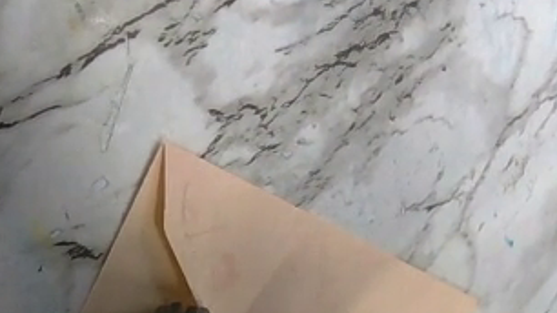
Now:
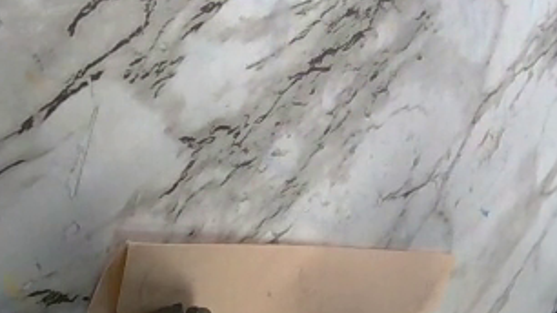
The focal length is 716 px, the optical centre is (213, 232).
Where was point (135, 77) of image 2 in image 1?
[169, 41]
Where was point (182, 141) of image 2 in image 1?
[211, 113]
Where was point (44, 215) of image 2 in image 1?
[76, 165]
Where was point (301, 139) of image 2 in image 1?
[326, 131]
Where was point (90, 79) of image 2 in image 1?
[126, 36]
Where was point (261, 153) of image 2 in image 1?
[286, 139]
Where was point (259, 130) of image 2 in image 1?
[285, 115]
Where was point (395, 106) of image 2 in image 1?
[420, 114]
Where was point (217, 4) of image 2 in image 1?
out of view
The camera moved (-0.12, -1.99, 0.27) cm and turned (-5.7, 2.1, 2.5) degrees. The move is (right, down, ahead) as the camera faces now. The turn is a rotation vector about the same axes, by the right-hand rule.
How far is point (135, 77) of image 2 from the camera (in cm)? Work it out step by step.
Match in image 1: (169, 41)
Lens distortion: small
With the camera's turn undone = (169, 41) rotated by (5.7, -2.1, -2.5) degrees = (131, -36)
Parallax in y = -36 - 77 = -113 px
Pixels from centre = -36 - 232 = -268 px
Depth = (focal length * move down - pixels from centre * move ahead) / parallax = (716 * (-1.99) - (-268) * 0.27) / (-113) = (-1424.84 - (-72.36)) / (-113) = -1352.48 / (-113) = 12.0 cm
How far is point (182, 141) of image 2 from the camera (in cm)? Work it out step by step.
Match in image 1: (211, 113)
Lens distortion: small
With the camera's turn undone = (211, 113) rotated by (5.7, -2.1, -2.5) degrees = (178, 39)
Parallax in y = 39 - 141 = -102 px
Pixels from centre = 39 - 232 = -193 px
Depth = (focal length * move down - pixels from centre * move ahead) / parallax = (716 * (-1.99) - (-193) * 0.27) / (-102) = (-1424.84 - (-52.11)) / (-102) = -1372.73 / (-102) = 13.5 cm
